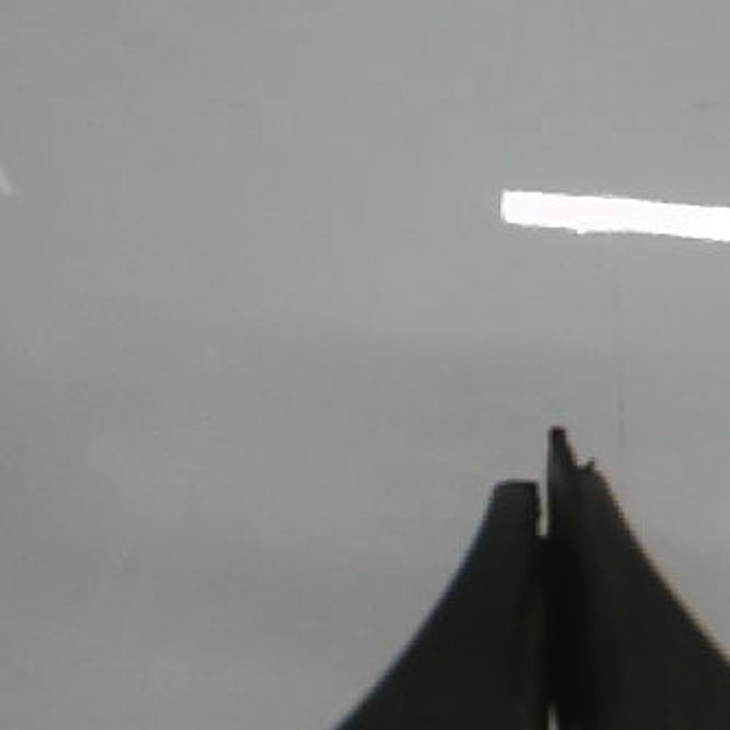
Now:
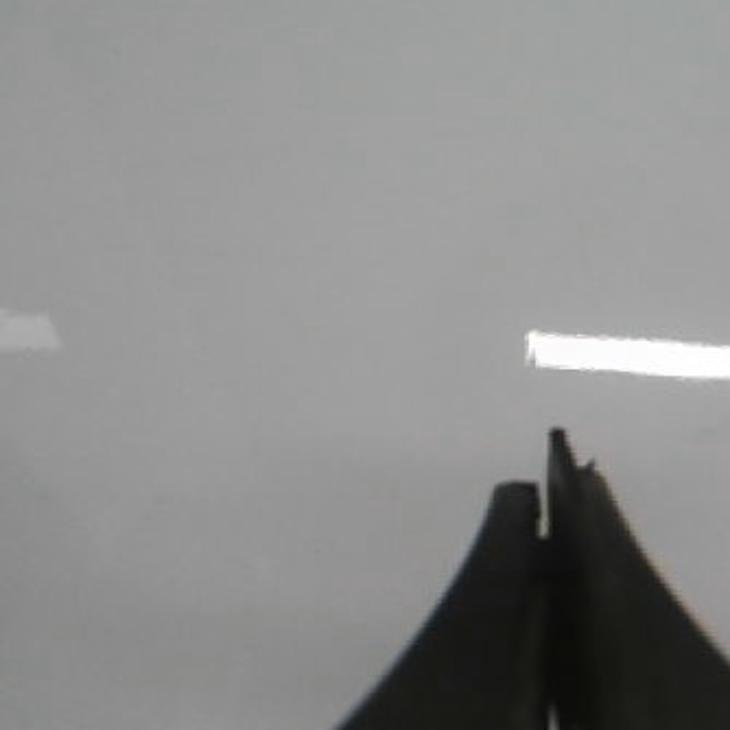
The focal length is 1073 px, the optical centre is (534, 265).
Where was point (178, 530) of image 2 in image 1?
[79, 219]
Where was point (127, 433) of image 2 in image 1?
[14, 106]
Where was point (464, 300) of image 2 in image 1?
out of view
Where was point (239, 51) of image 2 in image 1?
out of view
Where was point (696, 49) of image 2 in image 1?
out of view
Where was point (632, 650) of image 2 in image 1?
on the gripper
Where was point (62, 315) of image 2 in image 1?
out of view
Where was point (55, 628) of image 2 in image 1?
out of view
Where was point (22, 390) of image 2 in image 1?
out of view
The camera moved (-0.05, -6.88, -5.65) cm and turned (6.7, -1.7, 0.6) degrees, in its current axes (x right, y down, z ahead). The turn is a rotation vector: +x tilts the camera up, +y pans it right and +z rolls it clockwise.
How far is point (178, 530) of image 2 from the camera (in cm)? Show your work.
In image 1: (79, 219)
Lens distortion: small
Corrected for the turn = (79, 219) rotated by (-6.7, 1.7, -0.6) degrees = (115, 349)
Parallax in y = 349 - 530 = -181 px
Pixels from centre = 349 - 265 = 84 px
Depth = (focal length × move down - pixels from centre × move ahead) / parallax = (1073 × (-6.88) - 84 × (-5.65)) / (-181) = (-7382.24 - (-474.6)) / (-181) = -6907.64 / (-181) = 38.2 cm
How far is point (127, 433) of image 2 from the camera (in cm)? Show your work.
In image 1: (14, 106)
Lens distortion: small
Corrected for the turn = (14, 106) rotated by (-6.7, 1.7, -0.6) degrees = (57, 239)
Parallax in y = 239 - 433 = -194 px
Pixels from centre = 239 - 265 = -26 px
Depth = (focal length × move down - pixels from centre × move ahead) / parallax = (1073 × (-6.88) - (-26) × (-5.65)) / (-194) = (-7382.24 - 146.9) / (-194) = -7529.14 / (-194) = 38.8 cm
